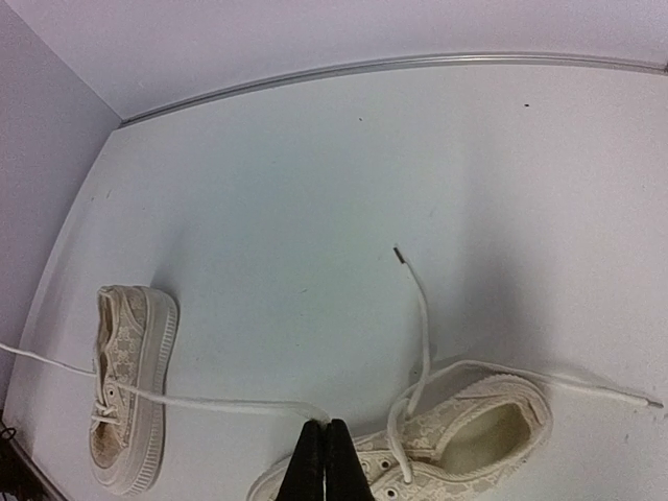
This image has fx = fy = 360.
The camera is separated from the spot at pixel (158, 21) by 0.481 m.
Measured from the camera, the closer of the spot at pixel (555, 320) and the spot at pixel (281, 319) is the spot at pixel (555, 320).
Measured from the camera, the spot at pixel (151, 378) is 0.348 m away.
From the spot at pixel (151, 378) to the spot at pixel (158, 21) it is 0.555 m.
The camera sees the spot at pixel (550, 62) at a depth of 0.366 m.
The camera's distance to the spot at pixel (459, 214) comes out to 0.329 m.
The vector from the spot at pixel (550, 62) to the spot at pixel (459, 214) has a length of 0.275 m.
